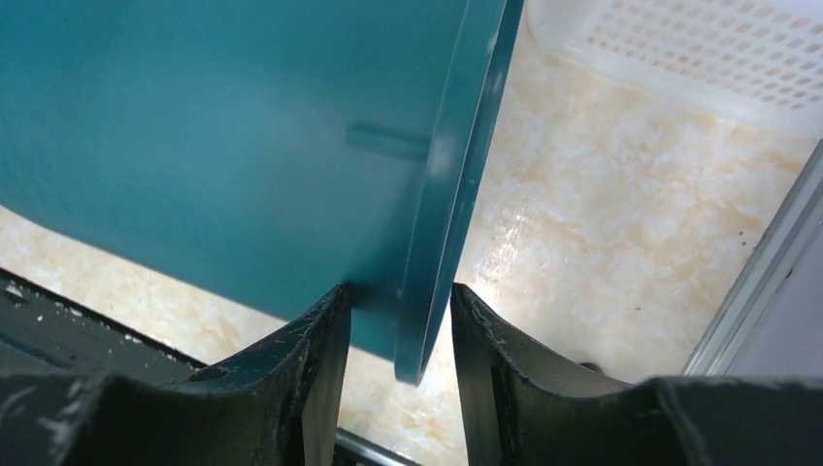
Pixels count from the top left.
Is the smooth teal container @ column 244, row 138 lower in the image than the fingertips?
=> No.
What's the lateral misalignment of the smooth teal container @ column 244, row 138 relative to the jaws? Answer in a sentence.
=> The horizontal offset in the image from the tool tip to the smooth teal container @ column 244, row 138 is 4.8 cm left.
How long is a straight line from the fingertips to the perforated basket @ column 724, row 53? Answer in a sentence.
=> The distance separating the perforated basket @ column 724, row 53 from the fingertips is 28.7 cm.
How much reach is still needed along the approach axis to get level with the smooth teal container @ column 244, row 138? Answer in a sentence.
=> Only counting the approach direction, the smooth teal container @ column 244, row 138 is forward of the fingertip plane by 2.7 cm.
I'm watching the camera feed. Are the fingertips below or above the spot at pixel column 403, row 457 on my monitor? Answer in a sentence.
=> The fingertips appear above the spot at pixel column 403, row 457 in the shot.
